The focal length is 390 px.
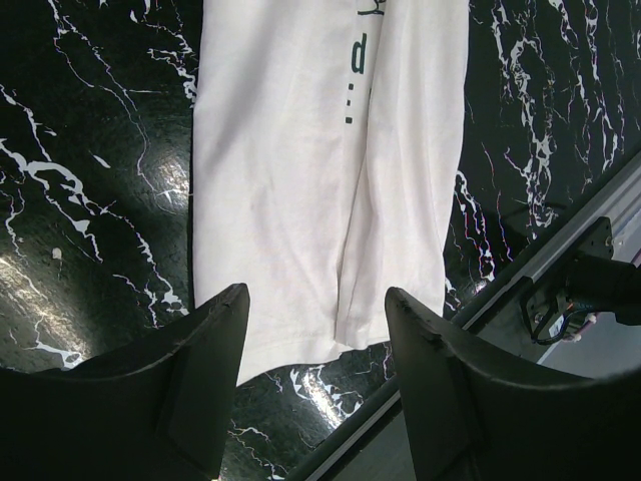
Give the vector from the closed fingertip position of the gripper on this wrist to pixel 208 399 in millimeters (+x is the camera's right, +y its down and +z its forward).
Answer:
(-27, 21, -48)

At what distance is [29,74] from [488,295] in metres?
0.443

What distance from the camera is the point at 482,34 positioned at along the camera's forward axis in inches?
14.39

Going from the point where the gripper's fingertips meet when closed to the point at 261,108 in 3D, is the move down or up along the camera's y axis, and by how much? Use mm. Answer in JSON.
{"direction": "up", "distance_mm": 109}

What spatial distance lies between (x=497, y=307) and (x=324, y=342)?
24.6 cm

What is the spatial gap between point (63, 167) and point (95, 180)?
0.056 feet

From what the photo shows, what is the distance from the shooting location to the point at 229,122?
0.250 m

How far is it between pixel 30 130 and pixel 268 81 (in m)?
0.141

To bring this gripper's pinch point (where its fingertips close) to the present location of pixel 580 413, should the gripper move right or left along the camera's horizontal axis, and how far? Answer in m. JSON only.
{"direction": "right", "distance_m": 0.032}

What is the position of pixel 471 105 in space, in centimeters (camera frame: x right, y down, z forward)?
(14.4, -13.4, 37.5)

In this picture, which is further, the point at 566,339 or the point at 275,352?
the point at 566,339

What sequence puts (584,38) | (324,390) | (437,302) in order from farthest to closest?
(584,38) → (437,302) → (324,390)

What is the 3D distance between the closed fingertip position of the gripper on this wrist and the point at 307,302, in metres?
0.161

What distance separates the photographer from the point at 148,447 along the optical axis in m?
0.068

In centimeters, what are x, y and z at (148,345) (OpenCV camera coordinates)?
(-3.8, 2.2, 8.6)

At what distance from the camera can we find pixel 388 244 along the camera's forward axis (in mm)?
343

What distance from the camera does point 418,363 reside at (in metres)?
0.106

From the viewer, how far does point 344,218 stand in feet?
1.040

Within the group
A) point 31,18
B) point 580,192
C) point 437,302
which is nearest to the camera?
point 31,18

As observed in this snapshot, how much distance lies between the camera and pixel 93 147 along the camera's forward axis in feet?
0.738

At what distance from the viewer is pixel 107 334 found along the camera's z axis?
0.246 m

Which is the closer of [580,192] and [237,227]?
[237,227]

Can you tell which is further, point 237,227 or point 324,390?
point 324,390

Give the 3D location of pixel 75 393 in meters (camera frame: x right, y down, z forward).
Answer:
(-0.030, 0.018, 0.047)

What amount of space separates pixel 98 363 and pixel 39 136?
19.6cm

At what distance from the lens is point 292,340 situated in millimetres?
308

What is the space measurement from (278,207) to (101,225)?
0.377 ft
